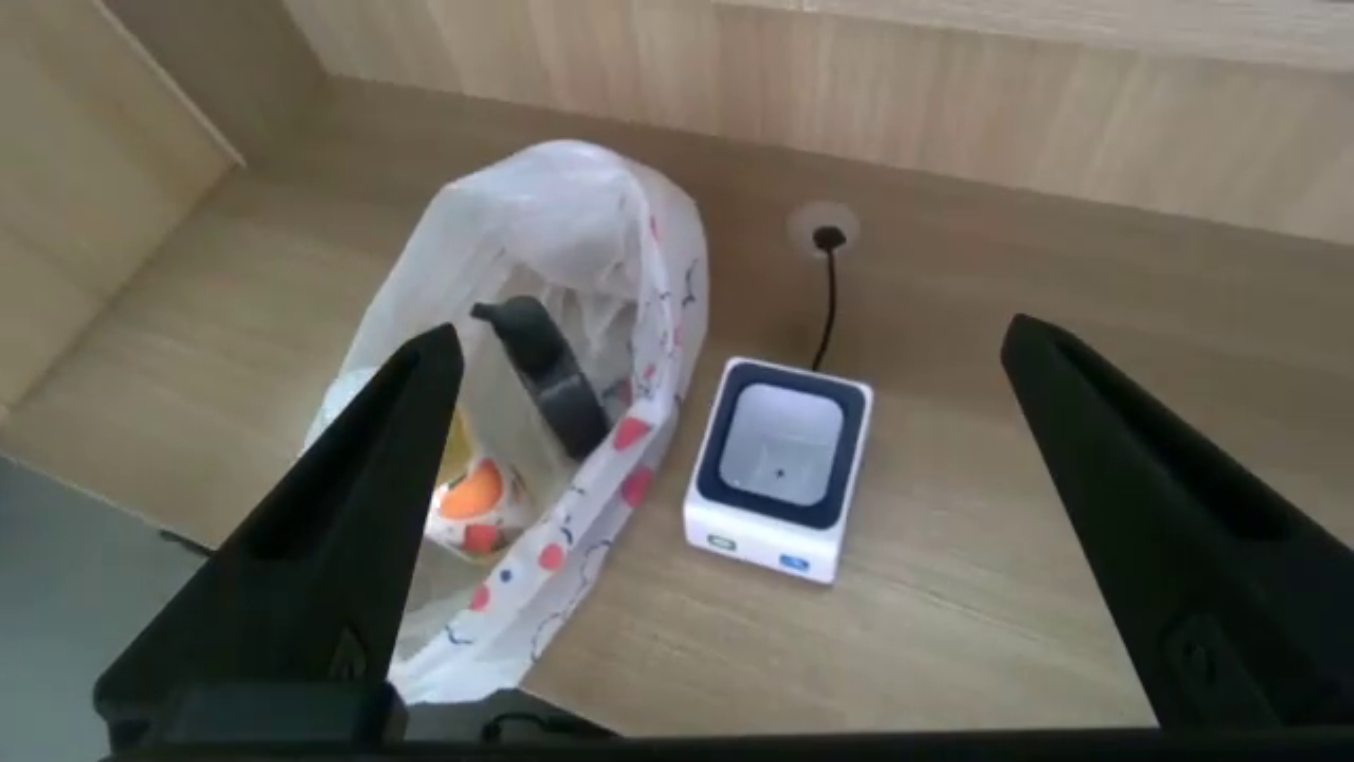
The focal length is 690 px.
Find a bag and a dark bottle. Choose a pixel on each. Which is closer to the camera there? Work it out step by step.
Bag: at (565, 225), depth ≈ 50.4 cm
Dark bottle: at (523, 327), depth ≈ 38.7 cm
Depths: 38.7 < 50.4
Answer: dark bottle
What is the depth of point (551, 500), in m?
0.471
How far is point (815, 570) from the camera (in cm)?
39.8
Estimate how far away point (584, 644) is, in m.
0.421
